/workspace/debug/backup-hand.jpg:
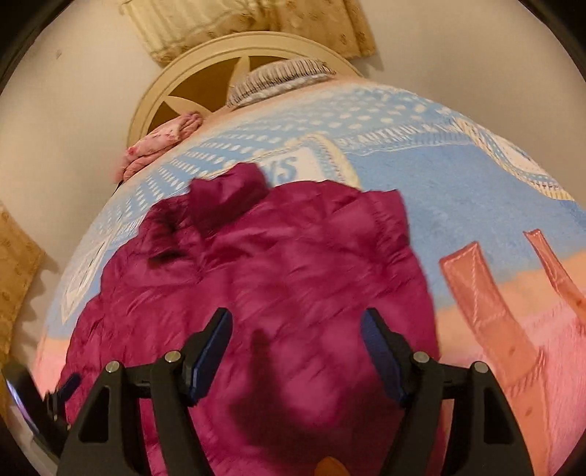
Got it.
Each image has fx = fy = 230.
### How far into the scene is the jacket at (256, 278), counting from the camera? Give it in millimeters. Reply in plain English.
I'd say 186 millimeters.

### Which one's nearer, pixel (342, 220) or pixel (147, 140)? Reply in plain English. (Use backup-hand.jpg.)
Looks like pixel (342, 220).

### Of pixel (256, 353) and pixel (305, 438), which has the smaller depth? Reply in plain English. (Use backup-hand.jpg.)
Closer: pixel (305, 438)

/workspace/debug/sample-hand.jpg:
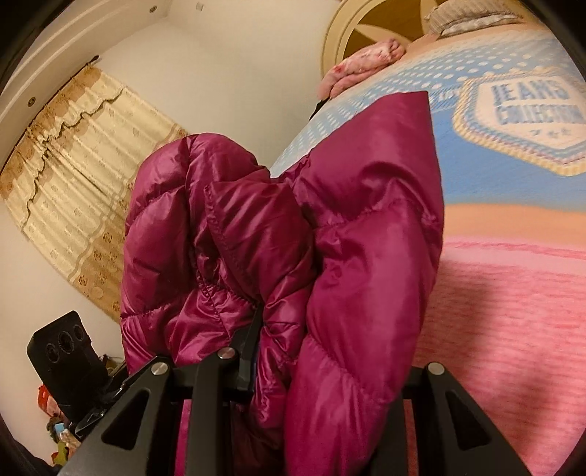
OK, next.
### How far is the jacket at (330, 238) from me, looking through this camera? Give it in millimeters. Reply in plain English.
The camera is 94 millimeters from the jacket at (330, 238).

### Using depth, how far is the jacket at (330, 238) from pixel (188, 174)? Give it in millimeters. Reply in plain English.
~79 millimeters

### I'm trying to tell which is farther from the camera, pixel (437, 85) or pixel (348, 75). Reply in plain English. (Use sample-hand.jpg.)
Looks like pixel (348, 75).

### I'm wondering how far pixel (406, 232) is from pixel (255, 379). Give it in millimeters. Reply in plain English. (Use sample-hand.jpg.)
roughly 75 millimeters

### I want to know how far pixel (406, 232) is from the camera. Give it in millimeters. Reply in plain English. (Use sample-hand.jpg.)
Its depth is about 63 millimeters.

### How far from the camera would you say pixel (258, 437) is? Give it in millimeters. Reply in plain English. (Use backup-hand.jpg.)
Somewhere near 106 millimeters.

